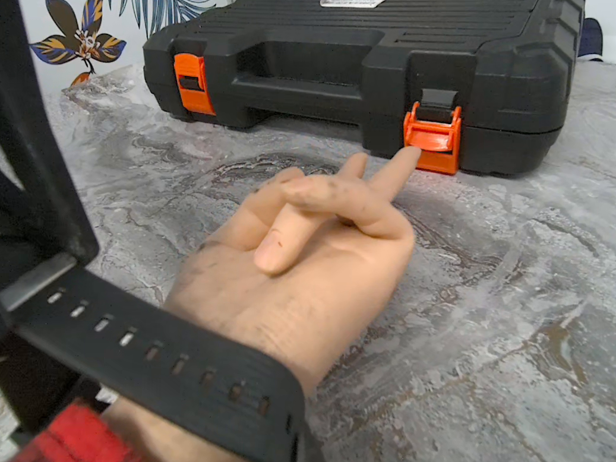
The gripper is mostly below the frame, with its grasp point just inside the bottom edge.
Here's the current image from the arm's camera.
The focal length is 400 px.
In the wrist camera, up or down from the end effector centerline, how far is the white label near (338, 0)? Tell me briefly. Looks like 4.0in up.
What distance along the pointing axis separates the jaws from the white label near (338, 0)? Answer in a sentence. It's 15.2in.
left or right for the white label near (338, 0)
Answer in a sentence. The answer is right.
